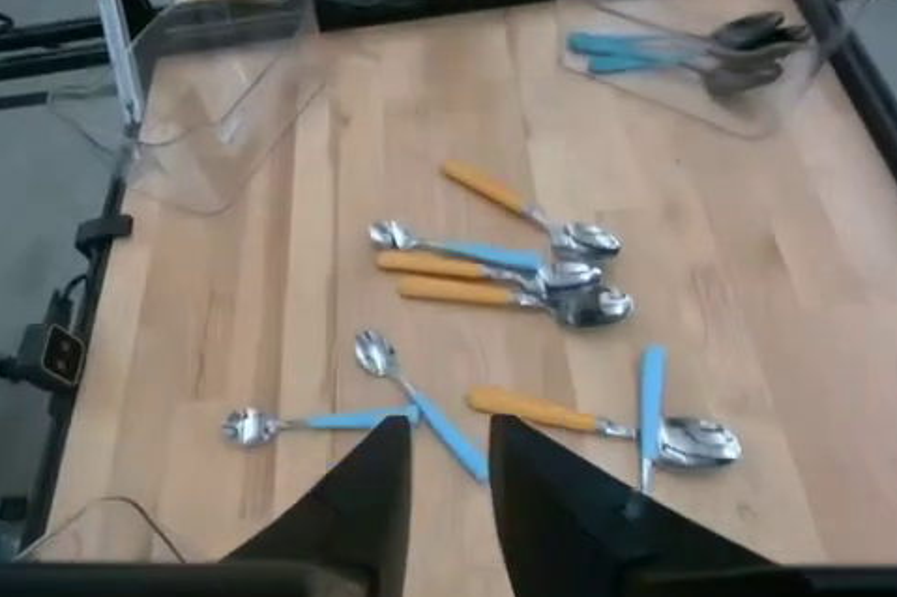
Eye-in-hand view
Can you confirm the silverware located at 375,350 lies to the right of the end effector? no
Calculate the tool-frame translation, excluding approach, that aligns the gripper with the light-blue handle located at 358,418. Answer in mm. left by 34 millimetres, then down by 172 millimetres
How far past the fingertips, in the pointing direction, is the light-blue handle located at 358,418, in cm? approximately 32.7 centimetres
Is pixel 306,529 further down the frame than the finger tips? yes
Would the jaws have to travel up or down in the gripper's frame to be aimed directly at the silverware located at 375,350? down
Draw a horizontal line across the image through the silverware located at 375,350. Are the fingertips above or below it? below
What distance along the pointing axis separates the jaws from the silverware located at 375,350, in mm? approximately 368 millimetres
